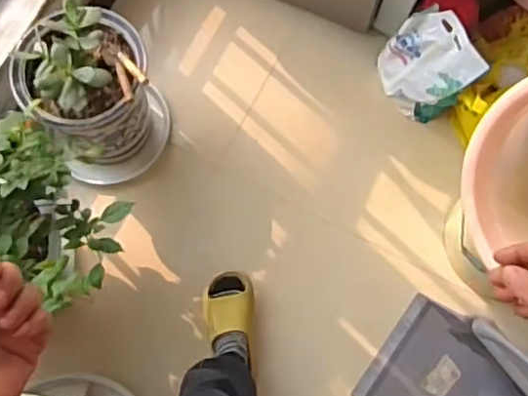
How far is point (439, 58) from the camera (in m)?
1.364
